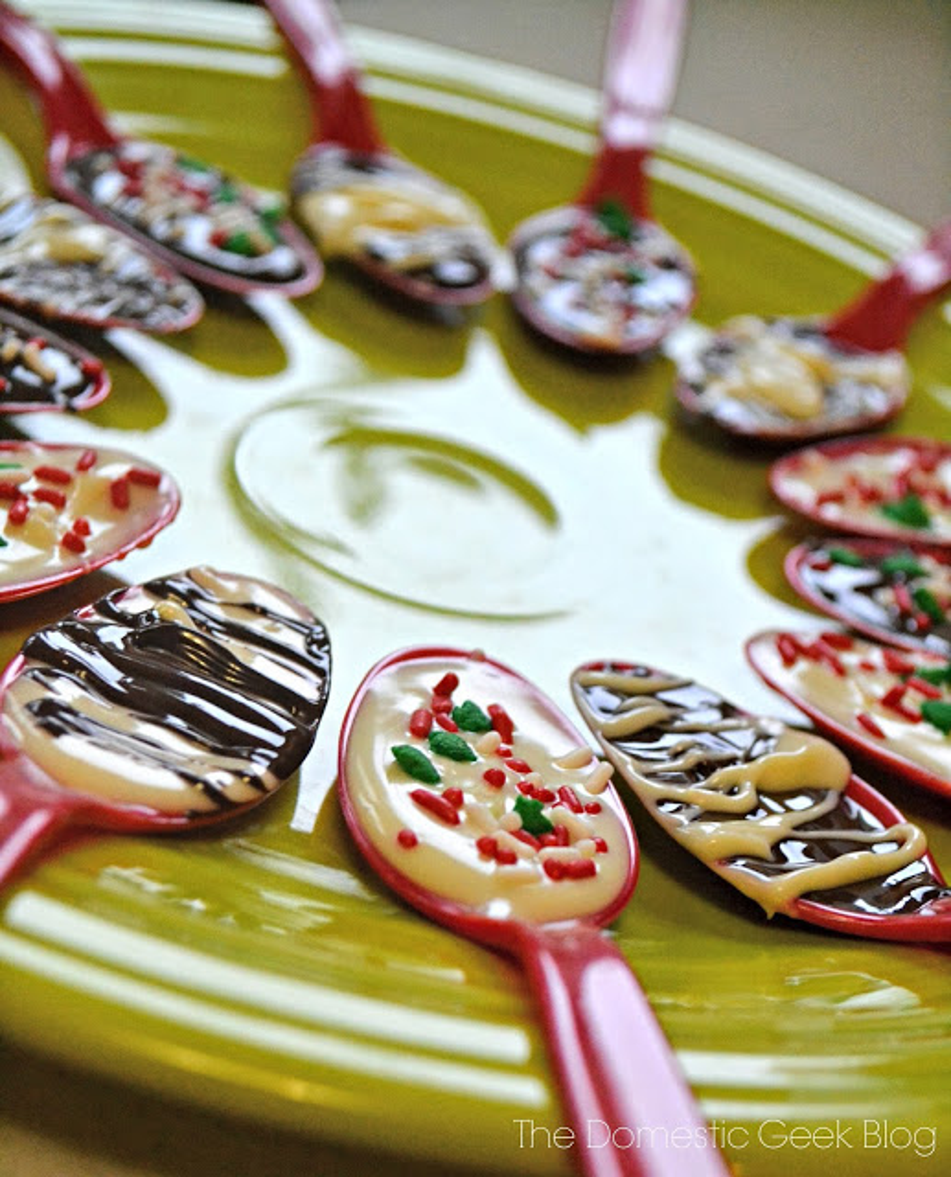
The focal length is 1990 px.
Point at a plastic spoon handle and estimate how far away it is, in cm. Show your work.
Pixel: (613, 1060)
Opposite edges: (549, 927), (670, 1176)
Span in the image = sqrt((670 - 549)^2 + (1176 - 927)^2) = 277 px
Physical span ≈ 3.5 cm
Distance from the camera = focal length * physical span / span in the image = 1990 * 3.5 / 277 = 25.1 cm
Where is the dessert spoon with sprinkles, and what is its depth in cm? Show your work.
Pixel: (519, 876)
Opposite edges: (398, 655), (692, 1174)
Span in the image = sqrt((692 - 398)^2 + (1174 - 655)^2) = 596 px
Physical span ≈ 8.4 cm
Distance from the camera = focal length * physical span / span in the image = 1990 * 8.4 / 596 = 28.0 cm
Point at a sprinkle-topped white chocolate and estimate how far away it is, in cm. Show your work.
Pixel: (488, 793)
Opposite edges: (366, 690), (613, 900)
Span in the image = sqrt((613 - 366)^2 + (900 - 690)^2) = 324 px
Physical span ≈ 4.7 cm
Distance from the camera = focal length * physical span / span in the image = 1990 * 4.7 / 324 = 28.9 cm
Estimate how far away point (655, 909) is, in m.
0.296
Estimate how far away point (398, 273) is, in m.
0.406
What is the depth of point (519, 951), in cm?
27.1
